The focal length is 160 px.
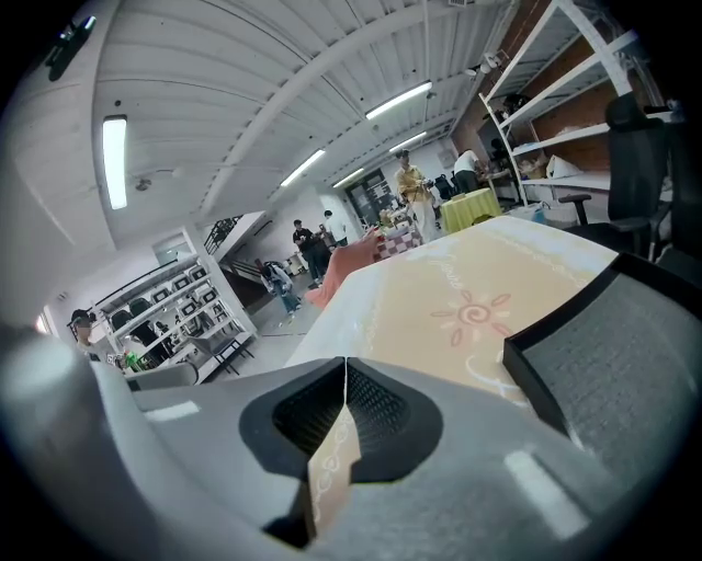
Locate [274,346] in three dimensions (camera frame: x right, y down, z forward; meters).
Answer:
(-1.068, 1.018, 2.205)

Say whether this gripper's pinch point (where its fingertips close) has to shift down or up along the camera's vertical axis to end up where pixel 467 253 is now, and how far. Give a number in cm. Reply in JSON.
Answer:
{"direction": "up", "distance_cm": 10.8}

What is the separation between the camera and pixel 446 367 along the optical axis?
14.7 centimetres

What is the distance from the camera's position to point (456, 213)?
5.153 feet

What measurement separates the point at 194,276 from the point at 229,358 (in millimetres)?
1535

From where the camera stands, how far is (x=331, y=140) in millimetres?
3079

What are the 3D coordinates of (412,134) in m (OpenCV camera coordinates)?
(1.861, -4.110, 3.711)

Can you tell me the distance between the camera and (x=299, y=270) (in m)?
5.294

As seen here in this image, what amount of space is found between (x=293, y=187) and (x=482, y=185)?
4.920 m

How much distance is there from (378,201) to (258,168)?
354.8cm

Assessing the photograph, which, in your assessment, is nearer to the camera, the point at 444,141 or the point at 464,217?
the point at 464,217

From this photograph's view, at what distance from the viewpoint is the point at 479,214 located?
55.63 inches

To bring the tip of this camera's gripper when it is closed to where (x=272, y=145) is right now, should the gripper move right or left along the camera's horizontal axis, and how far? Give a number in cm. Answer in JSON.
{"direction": "left", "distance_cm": 131.7}

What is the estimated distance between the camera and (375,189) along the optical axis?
482.7 cm

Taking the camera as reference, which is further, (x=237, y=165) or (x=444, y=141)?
(x=444, y=141)

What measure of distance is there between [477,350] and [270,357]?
239.4 centimetres

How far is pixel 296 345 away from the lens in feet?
6.507

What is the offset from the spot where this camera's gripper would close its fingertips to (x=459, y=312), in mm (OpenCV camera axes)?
(162, -3, 98)

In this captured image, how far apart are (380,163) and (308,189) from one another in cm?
236.5

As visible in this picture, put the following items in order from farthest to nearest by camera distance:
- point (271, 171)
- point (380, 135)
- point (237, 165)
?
point (380, 135) > point (271, 171) > point (237, 165)

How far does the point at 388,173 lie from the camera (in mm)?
4611

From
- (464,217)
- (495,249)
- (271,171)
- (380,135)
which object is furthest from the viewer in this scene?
(380,135)

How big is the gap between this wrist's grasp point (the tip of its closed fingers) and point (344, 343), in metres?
0.182

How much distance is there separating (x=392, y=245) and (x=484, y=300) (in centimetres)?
142.3

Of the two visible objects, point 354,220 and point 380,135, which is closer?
point 380,135

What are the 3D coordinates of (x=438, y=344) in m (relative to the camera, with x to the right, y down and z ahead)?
(0.110, 0.082, 0.180)

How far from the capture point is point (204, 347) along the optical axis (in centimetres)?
161.6
